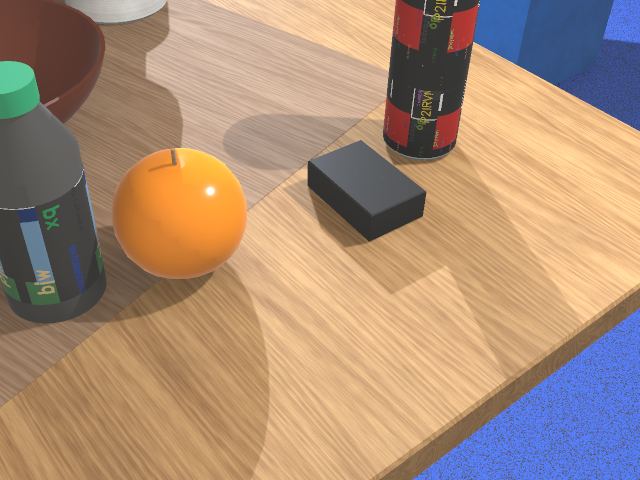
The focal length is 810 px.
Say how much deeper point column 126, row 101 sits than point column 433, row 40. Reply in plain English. Point column 126, row 101 sits 11.2 centimetres further back.
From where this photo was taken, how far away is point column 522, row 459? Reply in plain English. Somewhere near 118.1 centimetres.
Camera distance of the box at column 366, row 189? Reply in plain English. 50.9 centimetres.
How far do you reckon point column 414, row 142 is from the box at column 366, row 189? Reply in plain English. It comes to 6.9 centimetres.
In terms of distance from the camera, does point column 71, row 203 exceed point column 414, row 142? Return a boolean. False
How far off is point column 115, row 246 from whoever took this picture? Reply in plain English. Roughly 49.6 centimetres from the viewpoint.
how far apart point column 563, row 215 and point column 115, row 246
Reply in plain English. Looks like 28.8 centimetres.
